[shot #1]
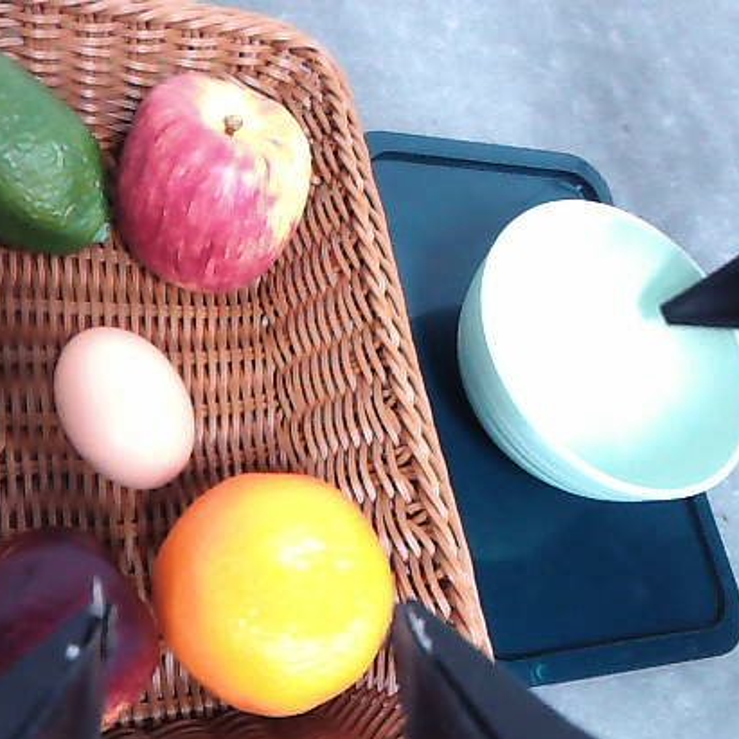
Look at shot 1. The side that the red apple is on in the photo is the left.
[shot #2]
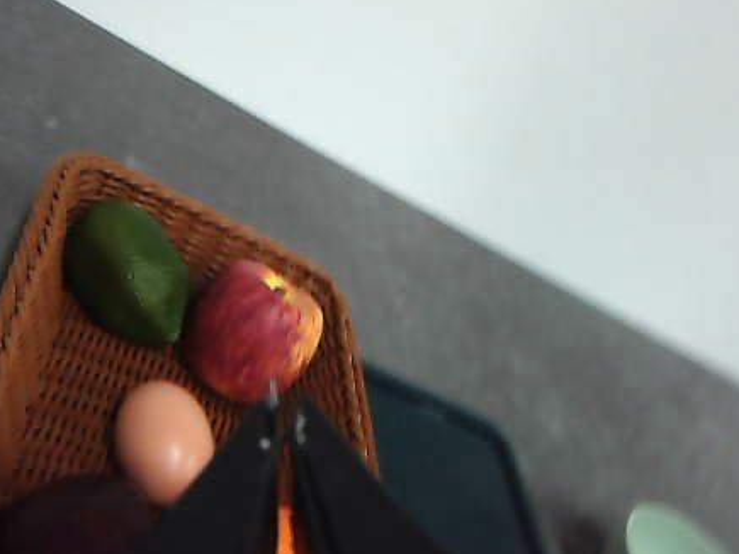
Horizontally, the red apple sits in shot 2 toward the left.
